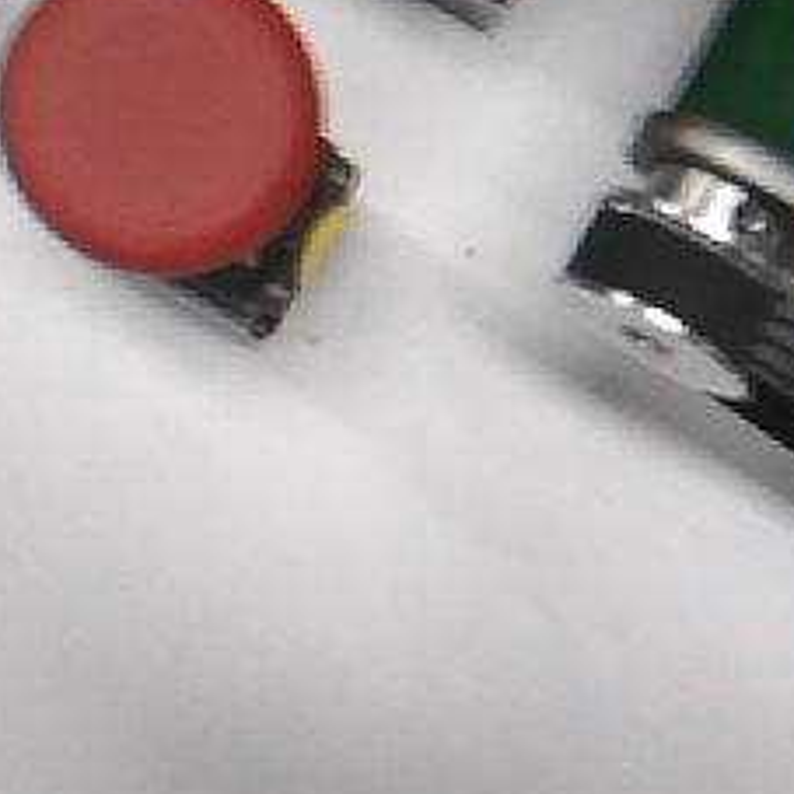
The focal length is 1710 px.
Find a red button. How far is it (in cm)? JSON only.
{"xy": [162, 110], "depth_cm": 20.0}
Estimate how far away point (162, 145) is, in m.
0.20
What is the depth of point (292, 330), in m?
0.27
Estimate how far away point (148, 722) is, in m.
0.26
